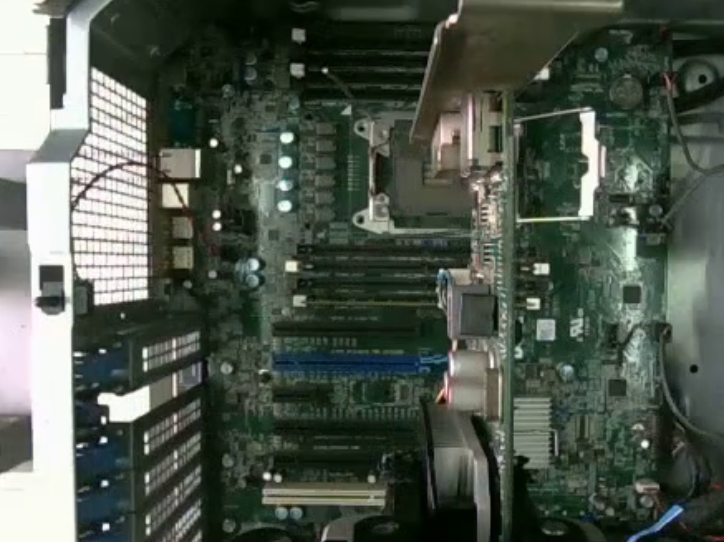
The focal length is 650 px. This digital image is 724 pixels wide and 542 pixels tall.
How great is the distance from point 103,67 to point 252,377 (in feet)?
0.64

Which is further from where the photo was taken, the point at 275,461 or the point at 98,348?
the point at 275,461

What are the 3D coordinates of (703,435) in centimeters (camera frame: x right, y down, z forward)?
(21.5, 10.3, 38.9)

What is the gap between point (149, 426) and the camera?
0.33m

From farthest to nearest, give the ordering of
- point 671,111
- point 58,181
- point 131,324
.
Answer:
1. point 671,111
2. point 131,324
3. point 58,181

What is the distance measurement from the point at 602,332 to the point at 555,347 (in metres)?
0.03

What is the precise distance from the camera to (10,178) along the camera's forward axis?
0.44m

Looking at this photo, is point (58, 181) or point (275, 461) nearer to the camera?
point (58, 181)

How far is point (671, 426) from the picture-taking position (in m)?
0.39

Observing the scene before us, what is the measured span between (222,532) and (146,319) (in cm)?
15.7

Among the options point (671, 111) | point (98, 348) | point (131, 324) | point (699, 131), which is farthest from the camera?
point (699, 131)

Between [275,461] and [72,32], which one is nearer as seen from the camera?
[72,32]

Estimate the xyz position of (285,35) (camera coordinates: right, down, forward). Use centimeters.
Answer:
(-4.5, -14.3, 40.5)

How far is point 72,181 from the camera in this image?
0.27 m

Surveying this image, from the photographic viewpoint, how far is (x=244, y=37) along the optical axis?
40.8 cm

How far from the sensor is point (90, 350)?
0.29 meters

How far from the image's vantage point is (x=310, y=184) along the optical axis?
405 millimetres

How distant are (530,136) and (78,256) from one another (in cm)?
25.8

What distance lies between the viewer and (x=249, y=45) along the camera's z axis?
0.41m

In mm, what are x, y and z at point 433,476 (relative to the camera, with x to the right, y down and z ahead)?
(14, 41, 128)

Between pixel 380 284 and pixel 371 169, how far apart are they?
6.9 cm

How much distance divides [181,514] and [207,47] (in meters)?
0.28

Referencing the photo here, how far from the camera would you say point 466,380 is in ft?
0.49
